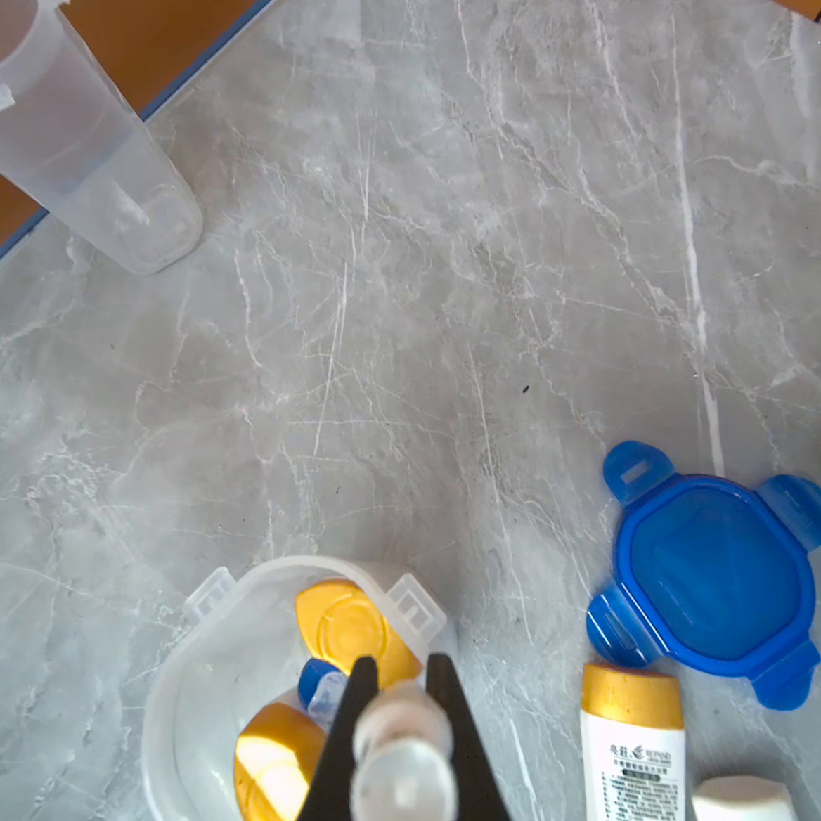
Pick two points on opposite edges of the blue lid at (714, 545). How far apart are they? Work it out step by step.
Actual span ≈ 8.4 cm
Edge pixels: (689, 665), (729, 481)
Apparent span = sqrt((729 - 689)^2 + (665 - 481)^2) = 188 px
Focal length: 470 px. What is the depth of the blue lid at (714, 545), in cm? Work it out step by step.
Distance = focal length * actual span / apparent span = 470 * 8.4 / 188 = 21.0 cm
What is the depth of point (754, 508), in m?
0.231
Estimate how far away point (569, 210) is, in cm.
29.4
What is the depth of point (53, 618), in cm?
27.7
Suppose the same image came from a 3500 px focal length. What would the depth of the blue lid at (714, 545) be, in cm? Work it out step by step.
Distance = focal length * actual span / apparent span = 3500 * 8.4 / 188 = 156.4 cm
